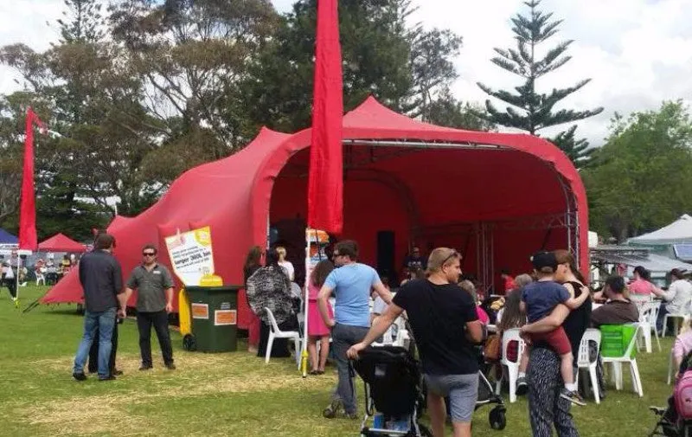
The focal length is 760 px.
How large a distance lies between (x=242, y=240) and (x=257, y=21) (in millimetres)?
21817

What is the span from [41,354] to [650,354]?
28.0 ft

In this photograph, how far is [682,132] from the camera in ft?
160

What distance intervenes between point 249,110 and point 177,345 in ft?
67.3

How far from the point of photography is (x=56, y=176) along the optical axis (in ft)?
146

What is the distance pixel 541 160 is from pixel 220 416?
862 centimetres

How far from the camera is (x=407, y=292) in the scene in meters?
4.37

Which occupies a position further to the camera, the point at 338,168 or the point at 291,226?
the point at 291,226

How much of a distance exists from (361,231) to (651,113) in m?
35.8

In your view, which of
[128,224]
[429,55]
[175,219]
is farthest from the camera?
[429,55]

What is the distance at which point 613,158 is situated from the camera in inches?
1944

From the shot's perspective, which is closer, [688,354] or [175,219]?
[688,354]

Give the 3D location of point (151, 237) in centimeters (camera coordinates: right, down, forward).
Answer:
(-419, 41, 1647)

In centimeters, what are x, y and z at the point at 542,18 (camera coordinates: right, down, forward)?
(903, -917, 3506)

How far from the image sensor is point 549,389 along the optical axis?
468 cm

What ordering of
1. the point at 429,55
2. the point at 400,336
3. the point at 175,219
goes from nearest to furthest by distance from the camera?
the point at 400,336 → the point at 175,219 → the point at 429,55

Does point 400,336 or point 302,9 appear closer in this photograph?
point 400,336

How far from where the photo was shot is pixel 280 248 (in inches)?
425

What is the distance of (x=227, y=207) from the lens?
13.8 meters

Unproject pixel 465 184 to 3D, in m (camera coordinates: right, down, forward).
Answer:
(2.95, -0.83, 18.78)

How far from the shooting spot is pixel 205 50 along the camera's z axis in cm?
3039

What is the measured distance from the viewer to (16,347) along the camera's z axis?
37.0 feet

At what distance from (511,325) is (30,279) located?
38901 mm
